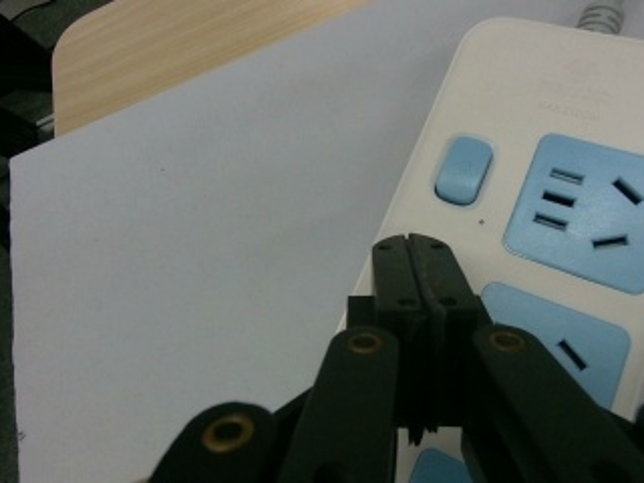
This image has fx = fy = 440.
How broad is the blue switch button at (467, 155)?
0.011 meters

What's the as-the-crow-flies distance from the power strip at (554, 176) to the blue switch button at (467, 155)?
0.022 meters

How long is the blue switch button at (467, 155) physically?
0.019 meters

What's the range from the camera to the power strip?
0.110 meters

